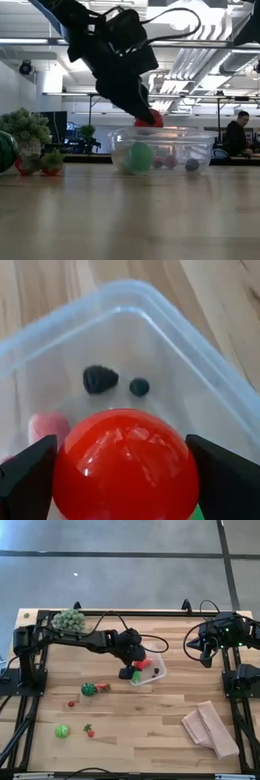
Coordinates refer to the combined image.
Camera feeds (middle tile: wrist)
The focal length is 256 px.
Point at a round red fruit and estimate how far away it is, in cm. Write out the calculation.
Position in the image: (125, 477)
Edges: (53, 475), (198, 475)
Apparent size = 198 - 53 = 145 px
True size ~ 5.2 cm
Depth = focal length * true size / apparent size = 256 * 5.2 / 145 = 9.2 cm
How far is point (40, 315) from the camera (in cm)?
24.3
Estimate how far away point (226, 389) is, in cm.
20.4
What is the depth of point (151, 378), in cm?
21.2
